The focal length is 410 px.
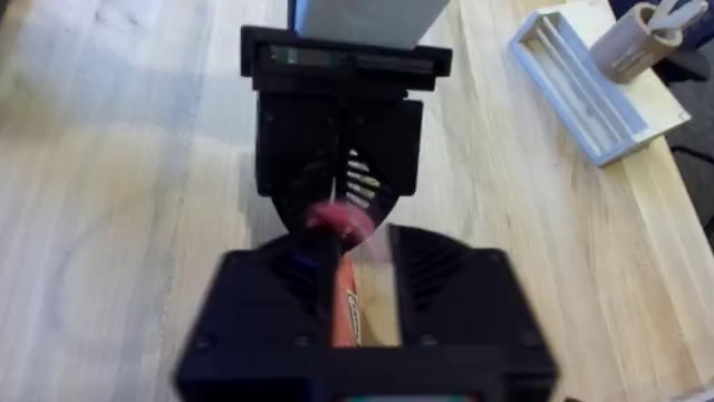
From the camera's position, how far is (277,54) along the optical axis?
0.593 ft

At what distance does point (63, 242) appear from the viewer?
0.885 ft

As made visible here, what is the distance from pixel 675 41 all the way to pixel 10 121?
576mm

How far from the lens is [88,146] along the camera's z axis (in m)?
0.30

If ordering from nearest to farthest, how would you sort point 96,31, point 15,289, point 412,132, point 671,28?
point 412,132
point 15,289
point 96,31
point 671,28

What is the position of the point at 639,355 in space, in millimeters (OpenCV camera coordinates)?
(250, 144, 366)

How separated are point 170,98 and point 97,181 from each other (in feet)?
0.29

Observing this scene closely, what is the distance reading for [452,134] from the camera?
409 mm

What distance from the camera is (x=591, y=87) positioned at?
1.456ft

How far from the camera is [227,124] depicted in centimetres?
33.9

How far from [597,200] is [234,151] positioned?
1.214 ft

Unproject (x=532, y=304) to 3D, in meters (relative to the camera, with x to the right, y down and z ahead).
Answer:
(0.149, 0.095, 0.356)

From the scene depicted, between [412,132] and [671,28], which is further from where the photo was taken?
[671,28]

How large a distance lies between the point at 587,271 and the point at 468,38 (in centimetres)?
28.8

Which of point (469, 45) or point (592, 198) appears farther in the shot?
point (469, 45)

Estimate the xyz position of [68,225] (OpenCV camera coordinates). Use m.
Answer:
(-0.198, 0.020, 0.275)

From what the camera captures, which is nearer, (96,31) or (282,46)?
(282,46)

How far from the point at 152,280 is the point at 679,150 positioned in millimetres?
2105

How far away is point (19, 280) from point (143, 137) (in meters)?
0.12

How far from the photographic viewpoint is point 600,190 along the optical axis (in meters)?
0.44

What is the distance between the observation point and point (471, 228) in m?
0.37

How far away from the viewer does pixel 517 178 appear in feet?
1.35

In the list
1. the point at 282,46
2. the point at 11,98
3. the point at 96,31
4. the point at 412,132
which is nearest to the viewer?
the point at 282,46
